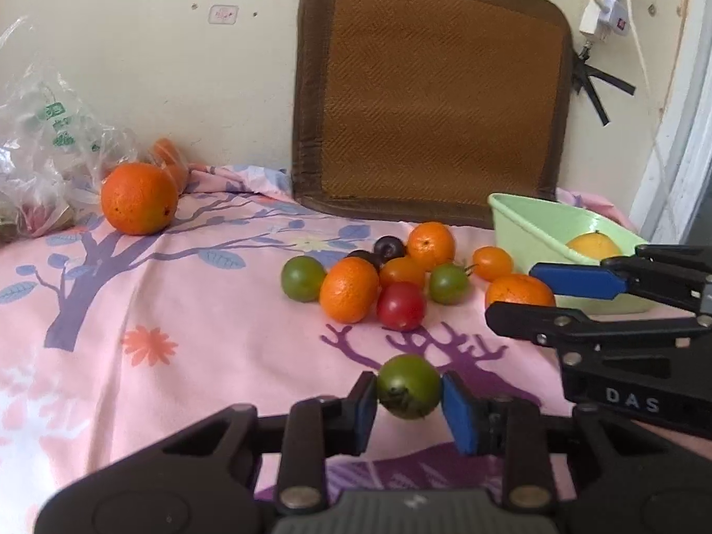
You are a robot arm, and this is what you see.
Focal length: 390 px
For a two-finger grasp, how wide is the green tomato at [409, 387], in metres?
Around 0.026 m.

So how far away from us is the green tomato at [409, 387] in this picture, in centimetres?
Around 14.5 cm.

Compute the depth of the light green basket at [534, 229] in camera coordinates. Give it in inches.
Around 11.9 in.

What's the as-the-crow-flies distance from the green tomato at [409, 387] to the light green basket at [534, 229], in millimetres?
Around 205 mm.

